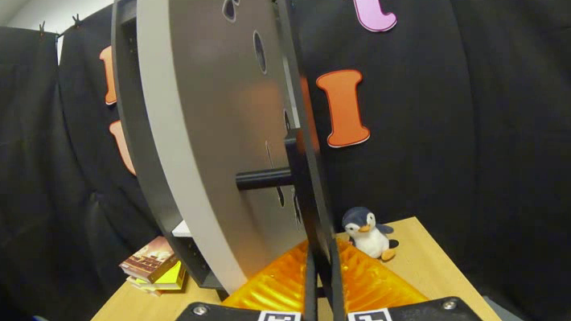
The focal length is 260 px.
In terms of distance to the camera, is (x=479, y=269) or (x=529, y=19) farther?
(x=479, y=269)

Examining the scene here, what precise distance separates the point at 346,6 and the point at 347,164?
2.350 feet

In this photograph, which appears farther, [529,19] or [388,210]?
[388,210]

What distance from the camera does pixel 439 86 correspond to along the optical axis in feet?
2.896

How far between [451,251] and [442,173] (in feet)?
1.806

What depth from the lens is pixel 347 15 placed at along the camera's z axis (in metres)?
0.838

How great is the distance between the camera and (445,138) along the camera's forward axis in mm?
942

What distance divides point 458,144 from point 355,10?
775 mm

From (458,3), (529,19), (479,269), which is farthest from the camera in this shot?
(479,269)

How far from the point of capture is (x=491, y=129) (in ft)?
2.812

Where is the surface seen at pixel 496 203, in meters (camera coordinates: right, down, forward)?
(0.950, 0.266, 0.915)

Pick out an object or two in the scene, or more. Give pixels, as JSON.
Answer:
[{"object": "toy penguin", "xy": [368, 233]}, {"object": "light wooden table", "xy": [437, 276]}]

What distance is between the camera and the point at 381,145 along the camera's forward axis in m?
0.965

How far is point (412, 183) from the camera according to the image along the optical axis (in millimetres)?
1005

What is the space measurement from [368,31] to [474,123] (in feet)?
2.105

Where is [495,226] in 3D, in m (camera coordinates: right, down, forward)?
(0.975, 0.404, 0.929)

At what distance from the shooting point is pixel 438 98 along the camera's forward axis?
897 millimetres

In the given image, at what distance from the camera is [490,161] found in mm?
910
